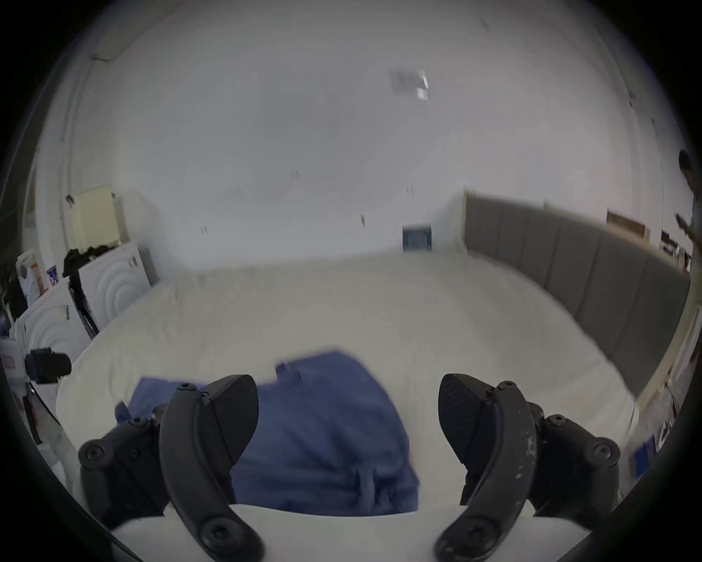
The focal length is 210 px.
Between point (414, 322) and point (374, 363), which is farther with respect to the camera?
point (414, 322)

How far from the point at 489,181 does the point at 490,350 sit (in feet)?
3.74

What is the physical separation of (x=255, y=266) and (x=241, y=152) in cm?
66.0

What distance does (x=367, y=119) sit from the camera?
0.87 meters

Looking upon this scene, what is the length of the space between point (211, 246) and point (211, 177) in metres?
0.43

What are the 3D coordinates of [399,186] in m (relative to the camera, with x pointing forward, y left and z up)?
(1.037, -0.263, 0.521)

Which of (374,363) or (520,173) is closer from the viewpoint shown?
(374,363)

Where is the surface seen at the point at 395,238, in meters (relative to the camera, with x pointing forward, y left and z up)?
(1.156, -0.251, 0.245)

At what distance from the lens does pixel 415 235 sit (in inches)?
45.27

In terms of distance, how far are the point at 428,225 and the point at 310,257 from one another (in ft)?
2.32

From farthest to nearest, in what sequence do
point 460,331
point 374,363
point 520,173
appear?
point 520,173
point 460,331
point 374,363

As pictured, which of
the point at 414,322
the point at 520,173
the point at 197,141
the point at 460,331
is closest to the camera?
the point at 460,331

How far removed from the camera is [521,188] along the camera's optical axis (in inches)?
40.14

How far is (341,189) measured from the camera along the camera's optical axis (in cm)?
103.3

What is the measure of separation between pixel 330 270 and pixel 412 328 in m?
0.53

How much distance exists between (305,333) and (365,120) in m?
1.06

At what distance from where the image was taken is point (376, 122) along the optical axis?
2.901 feet

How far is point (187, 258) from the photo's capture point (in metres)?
1.12

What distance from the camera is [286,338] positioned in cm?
52.3

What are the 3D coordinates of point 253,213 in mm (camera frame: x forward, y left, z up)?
(1048, 548, 385)

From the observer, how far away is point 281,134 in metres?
0.88

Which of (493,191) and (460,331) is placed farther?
(493,191)

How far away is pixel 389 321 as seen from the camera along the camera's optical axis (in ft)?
1.82
